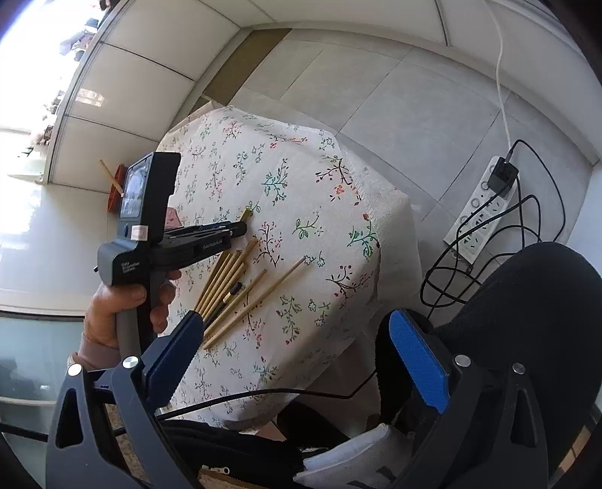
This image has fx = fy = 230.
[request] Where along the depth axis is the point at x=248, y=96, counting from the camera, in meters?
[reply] 0.769
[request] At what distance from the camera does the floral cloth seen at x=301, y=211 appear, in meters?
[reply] 0.247
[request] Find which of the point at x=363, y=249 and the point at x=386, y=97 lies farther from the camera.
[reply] point at x=386, y=97
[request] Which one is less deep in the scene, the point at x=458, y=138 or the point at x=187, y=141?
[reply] point at x=458, y=138
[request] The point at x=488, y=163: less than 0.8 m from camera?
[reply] Yep
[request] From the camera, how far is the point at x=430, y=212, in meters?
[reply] 0.400
